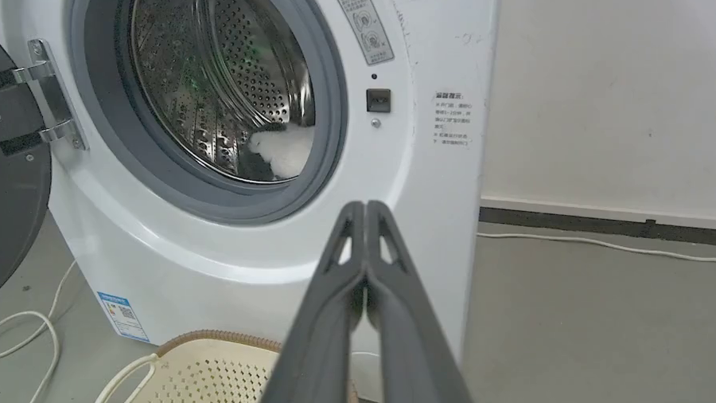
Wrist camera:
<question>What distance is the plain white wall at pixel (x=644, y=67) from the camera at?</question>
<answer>71.0 centimetres</answer>
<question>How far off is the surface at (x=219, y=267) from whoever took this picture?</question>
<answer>53.7 centimetres</answer>
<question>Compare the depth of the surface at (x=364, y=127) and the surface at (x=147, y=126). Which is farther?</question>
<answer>the surface at (x=147, y=126)</answer>
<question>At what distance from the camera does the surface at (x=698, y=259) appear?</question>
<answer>80.1 centimetres</answer>
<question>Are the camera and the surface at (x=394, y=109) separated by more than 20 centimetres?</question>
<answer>yes</answer>
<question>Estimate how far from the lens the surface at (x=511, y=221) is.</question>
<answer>95.0 centimetres</answer>
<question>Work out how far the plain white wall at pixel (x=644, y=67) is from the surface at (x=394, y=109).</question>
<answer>63.8 centimetres</answer>
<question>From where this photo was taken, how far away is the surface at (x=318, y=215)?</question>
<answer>44.8 centimetres</answer>
